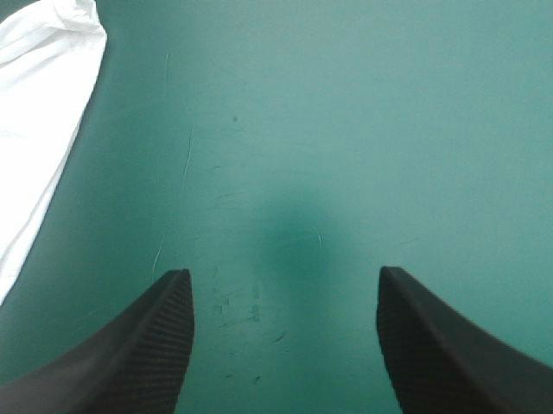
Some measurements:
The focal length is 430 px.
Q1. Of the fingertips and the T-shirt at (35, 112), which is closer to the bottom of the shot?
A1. The fingertips.

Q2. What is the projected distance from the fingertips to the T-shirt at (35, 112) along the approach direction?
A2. 202 millimetres.

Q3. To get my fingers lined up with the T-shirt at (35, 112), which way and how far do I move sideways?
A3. Left by 172 millimetres.

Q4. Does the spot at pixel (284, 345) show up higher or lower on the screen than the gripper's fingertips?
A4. Lower.

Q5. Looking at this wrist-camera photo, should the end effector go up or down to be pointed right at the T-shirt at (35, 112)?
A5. Up.

